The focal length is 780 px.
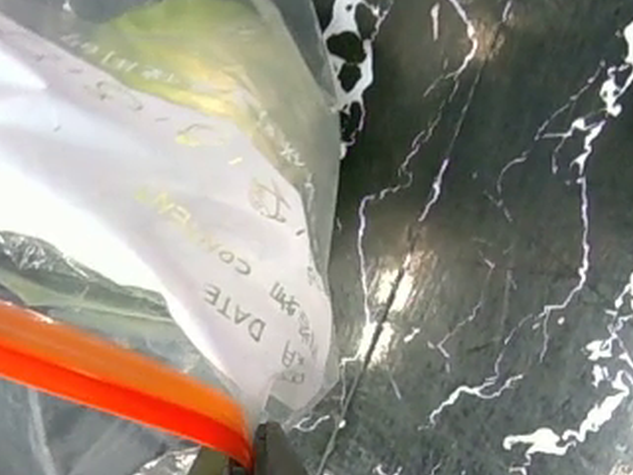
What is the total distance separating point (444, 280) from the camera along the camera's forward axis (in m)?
0.29

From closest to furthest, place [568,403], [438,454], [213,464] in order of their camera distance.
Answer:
1. [213,464]
2. [568,403]
3. [438,454]

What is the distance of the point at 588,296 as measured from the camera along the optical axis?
0.27 m

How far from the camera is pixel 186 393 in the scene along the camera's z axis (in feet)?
0.39

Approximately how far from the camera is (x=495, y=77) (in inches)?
10.70

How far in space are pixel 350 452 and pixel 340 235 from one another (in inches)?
3.73

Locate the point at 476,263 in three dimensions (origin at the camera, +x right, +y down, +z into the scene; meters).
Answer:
(0.057, 0.010, 0.285)

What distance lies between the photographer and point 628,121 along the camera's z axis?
0.25 meters

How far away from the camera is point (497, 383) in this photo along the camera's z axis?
288 mm

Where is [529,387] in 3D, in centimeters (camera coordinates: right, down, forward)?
(7.7, 5.5, 28.2)

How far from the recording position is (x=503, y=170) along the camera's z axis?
0.903 feet

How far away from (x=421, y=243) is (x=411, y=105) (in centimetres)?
5.0

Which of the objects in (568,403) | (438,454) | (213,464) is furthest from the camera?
(438,454)

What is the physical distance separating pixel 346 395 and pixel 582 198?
12.5 centimetres

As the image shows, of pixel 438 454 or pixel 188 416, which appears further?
pixel 438 454

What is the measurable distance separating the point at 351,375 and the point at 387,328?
0.093 feet

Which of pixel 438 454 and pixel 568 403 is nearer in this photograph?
pixel 568 403

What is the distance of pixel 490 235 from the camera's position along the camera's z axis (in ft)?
0.92

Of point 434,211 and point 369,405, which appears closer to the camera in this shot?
point 434,211

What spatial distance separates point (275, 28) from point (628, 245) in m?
0.15

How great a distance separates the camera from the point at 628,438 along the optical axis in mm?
266

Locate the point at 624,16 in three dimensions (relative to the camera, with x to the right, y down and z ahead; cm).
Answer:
(9.2, -6.6, 24.9)

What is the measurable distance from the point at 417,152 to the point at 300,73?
56mm
